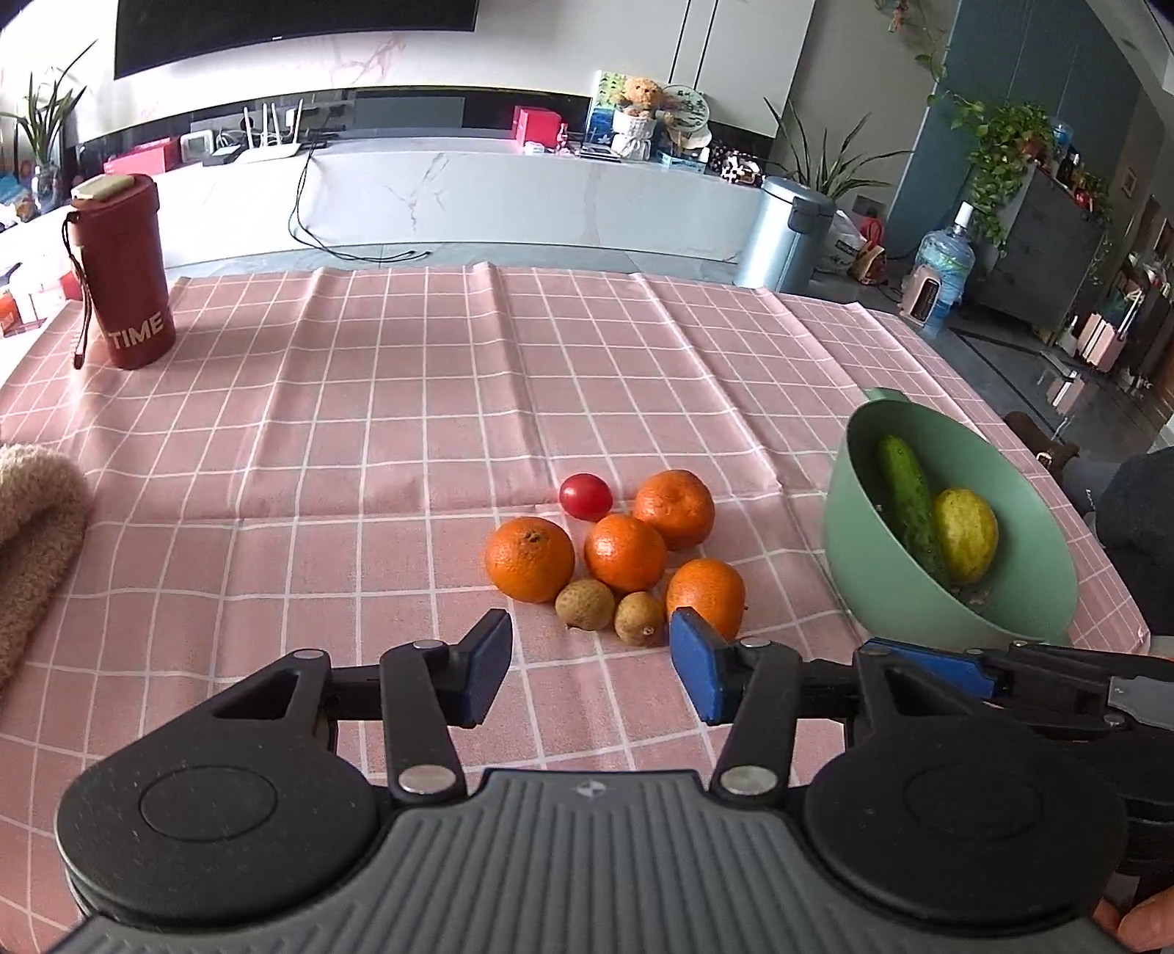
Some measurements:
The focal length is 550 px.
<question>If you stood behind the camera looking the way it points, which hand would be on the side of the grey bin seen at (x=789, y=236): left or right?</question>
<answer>Right</answer>
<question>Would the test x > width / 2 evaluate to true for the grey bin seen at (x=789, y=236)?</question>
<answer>Yes</answer>
